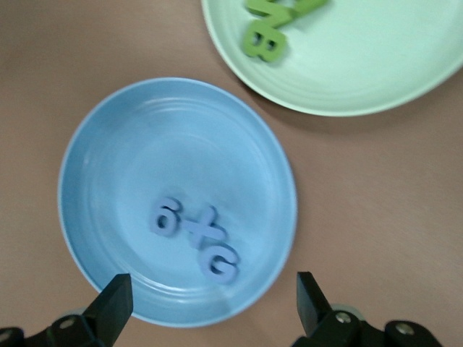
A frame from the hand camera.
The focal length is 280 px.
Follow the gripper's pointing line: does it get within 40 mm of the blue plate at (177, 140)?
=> No
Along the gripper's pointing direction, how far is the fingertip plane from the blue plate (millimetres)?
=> 88
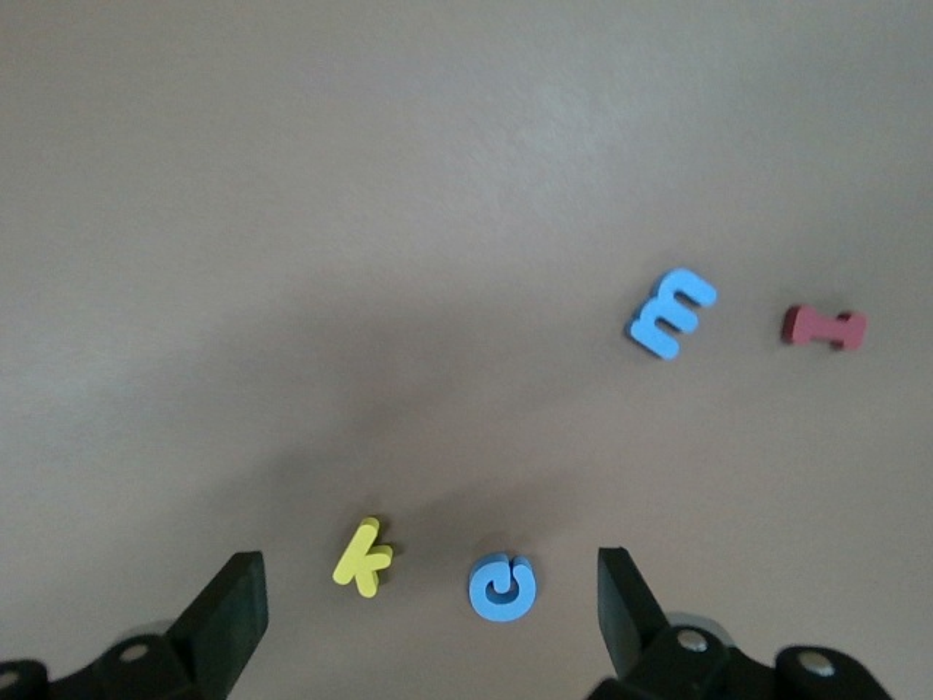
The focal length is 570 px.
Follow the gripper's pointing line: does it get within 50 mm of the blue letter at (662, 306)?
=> No
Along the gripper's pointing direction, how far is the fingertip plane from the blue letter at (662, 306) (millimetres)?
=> 85
